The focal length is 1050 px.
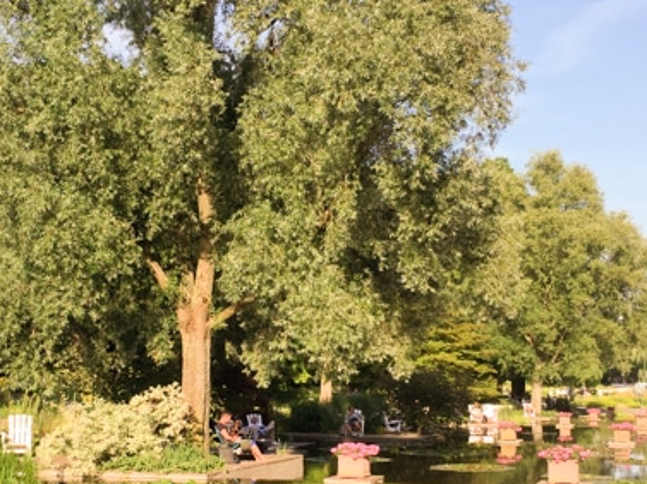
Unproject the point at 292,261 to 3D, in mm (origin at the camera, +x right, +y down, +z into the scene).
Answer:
(-643, 412, 21710)

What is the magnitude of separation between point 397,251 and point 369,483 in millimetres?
5174

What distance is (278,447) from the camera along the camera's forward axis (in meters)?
29.7

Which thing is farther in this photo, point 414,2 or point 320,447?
point 320,447

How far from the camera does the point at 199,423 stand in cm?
2450

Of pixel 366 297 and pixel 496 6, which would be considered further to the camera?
pixel 496 6

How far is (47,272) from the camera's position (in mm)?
22268

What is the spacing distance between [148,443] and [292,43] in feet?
30.4

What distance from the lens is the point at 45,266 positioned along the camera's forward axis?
2204cm

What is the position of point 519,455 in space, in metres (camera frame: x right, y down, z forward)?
(5.89, 6.46, 31.86)

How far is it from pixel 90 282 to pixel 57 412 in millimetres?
7673

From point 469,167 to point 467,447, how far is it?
51.0 feet

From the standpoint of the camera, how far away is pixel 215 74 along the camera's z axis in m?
24.6

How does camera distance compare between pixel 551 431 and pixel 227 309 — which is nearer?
pixel 227 309

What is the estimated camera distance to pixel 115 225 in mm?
21858

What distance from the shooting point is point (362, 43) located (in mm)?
20667

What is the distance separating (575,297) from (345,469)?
3424 cm

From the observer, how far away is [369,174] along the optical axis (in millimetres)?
22894

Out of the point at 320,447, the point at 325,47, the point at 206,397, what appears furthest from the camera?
the point at 320,447

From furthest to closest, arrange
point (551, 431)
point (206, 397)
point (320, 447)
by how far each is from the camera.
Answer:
point (551, 431)
point (320, 447)
point (206, 397)

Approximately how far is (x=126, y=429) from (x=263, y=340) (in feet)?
12.8

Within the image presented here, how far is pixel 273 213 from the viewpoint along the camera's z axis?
21.9m

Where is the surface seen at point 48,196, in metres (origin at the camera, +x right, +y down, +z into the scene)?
(-5.70, -0.95, 21.58)
